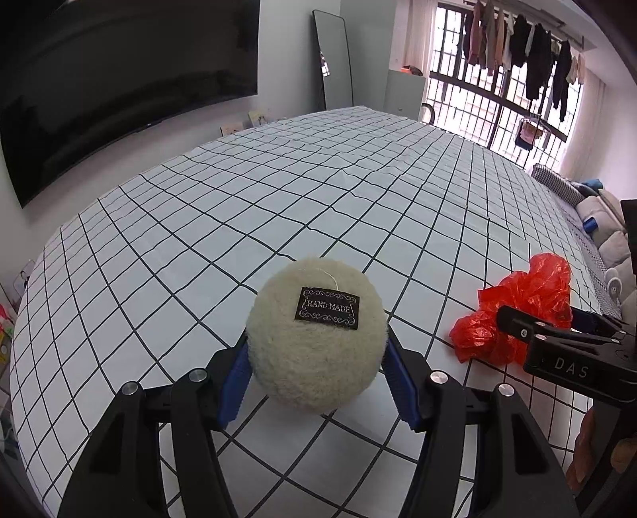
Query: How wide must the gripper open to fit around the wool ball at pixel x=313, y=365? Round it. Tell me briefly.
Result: Approximately 6cm.
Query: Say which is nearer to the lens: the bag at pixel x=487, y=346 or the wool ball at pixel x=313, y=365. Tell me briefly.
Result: The closer one is the wool ball.
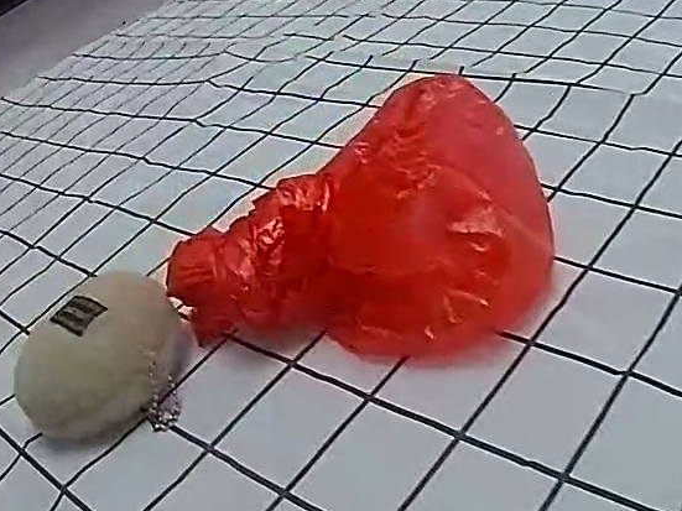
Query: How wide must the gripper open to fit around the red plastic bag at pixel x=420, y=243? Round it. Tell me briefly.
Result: Approximately 8cm.
